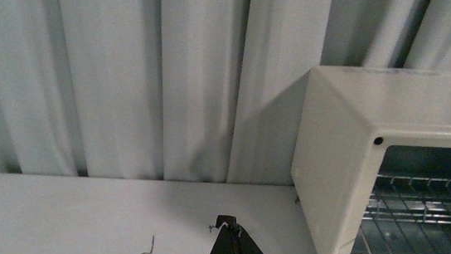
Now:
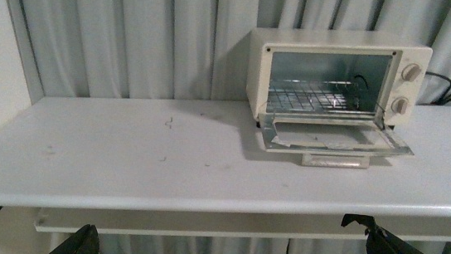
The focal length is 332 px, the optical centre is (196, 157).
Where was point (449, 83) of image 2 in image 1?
out of view
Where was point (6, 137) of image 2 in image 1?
hidden
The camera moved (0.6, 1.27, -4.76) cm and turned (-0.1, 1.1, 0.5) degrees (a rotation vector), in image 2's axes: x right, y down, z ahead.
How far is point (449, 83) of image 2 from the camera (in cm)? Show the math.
Same point in image 1: out of view, so can't triangulate
Estimated depth ≈ 83.3 cm
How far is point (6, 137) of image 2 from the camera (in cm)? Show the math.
Same point in image 1: hidden, so can't triangulate
Estimated depth ≈ 70.6 cm
